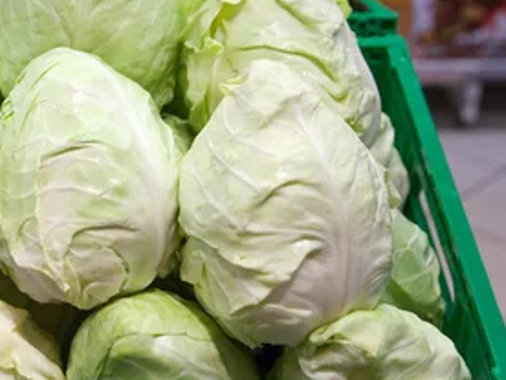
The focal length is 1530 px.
the green cabbage seen at (283, 212) est. width: 12.0 centimeters
camera range to the green cabbage seen at (283, 212): 89.1 centimeters
